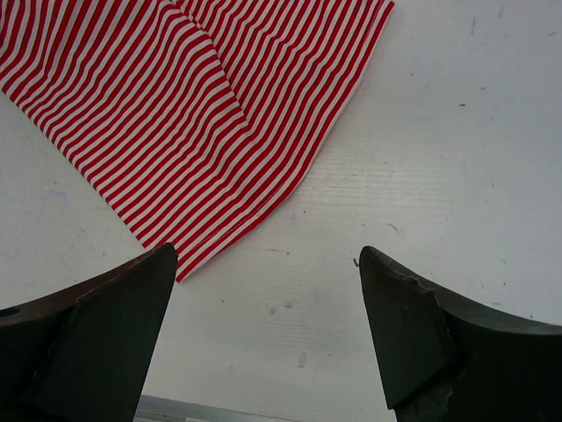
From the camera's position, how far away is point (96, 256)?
0.344 meters

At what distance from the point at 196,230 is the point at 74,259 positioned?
136 millimetres

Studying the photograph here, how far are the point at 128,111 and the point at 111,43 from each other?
0.066 m

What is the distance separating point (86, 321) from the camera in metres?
0.082

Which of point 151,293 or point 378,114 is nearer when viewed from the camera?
point 151,293

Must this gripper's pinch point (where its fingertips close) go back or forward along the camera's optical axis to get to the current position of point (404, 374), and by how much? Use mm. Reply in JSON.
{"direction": "back", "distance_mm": 52}

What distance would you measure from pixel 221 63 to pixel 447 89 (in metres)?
0.207

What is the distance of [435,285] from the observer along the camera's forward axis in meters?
0.099

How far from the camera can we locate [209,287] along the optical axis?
0.328 m

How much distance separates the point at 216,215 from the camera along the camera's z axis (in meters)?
0.322

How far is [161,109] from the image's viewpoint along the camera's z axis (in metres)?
0.332

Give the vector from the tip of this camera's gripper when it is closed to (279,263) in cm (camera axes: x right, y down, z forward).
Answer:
(0.5, 2.7, 17.0)

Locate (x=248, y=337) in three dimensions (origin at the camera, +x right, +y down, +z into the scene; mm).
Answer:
(-31, 114, 323)

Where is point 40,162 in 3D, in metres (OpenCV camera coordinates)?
(-0.249, -0.056, 0.352)

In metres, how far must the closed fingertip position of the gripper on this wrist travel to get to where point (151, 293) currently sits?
0.050

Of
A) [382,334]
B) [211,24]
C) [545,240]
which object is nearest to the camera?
[382,334]

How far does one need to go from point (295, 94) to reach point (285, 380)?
0.862 feet

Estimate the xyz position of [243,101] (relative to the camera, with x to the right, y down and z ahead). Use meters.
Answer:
(-0.035, -0.108, 0.322)

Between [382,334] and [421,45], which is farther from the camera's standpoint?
[421,45]

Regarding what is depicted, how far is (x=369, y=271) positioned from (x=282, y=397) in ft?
0.774

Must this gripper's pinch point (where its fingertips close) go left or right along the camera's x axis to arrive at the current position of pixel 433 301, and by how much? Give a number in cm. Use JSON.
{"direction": "right", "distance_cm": 4.4}

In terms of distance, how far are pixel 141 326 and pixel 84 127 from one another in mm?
300

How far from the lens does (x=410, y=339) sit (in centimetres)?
9.3

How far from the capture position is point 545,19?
29.0cm

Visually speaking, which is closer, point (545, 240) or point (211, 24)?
point (545, 240)

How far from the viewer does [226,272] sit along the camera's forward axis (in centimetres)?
32.6

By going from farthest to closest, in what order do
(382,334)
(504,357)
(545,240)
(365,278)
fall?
1. (545,240)
2. (365,278)
3. (382,334)
4. (504,357)
